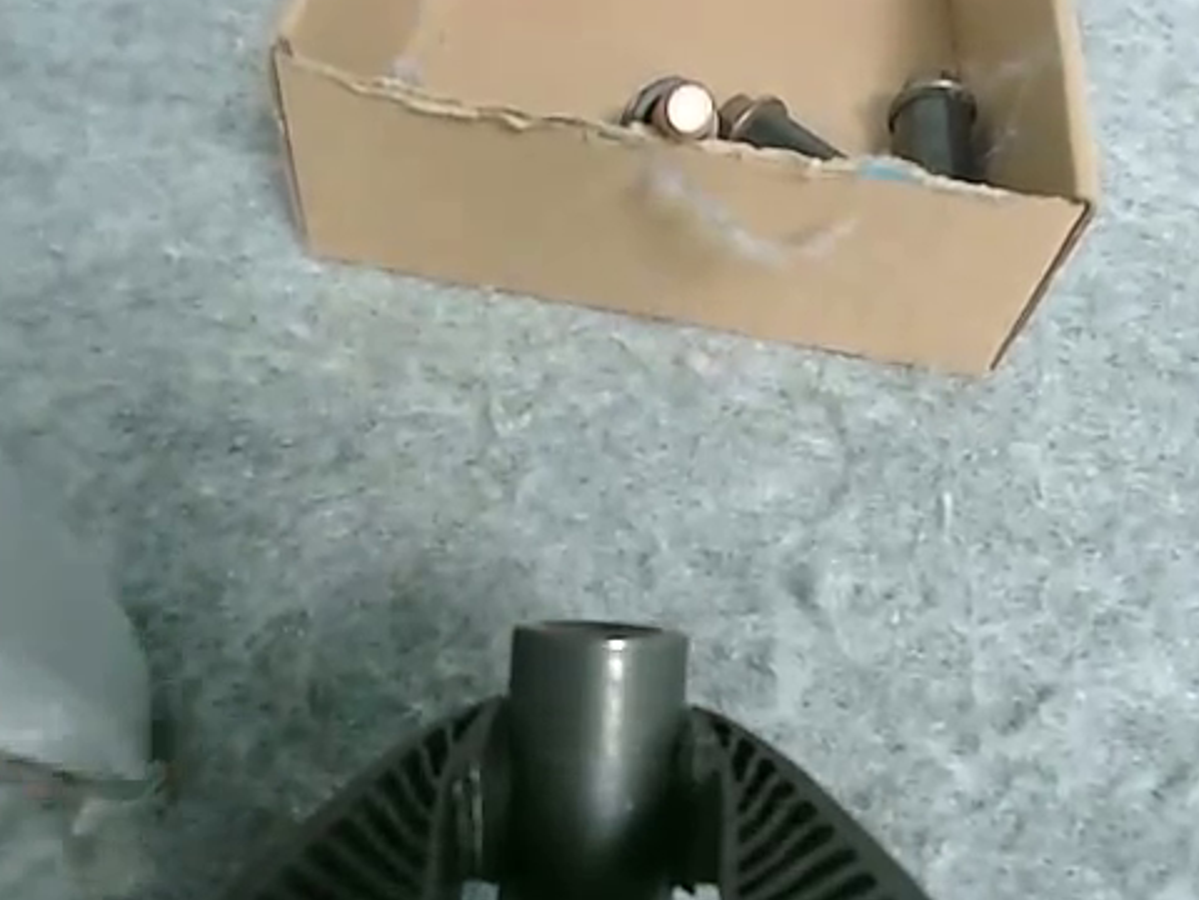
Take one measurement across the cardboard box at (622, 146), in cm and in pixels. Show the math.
Real span ≈ 15.1 cm
Opposite edges: (286, 146), (1092, 146)
Span in the image = 1092 - 286 = 806 px
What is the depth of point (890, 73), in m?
0.297
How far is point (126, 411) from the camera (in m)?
0.211
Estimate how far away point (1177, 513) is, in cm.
23.1
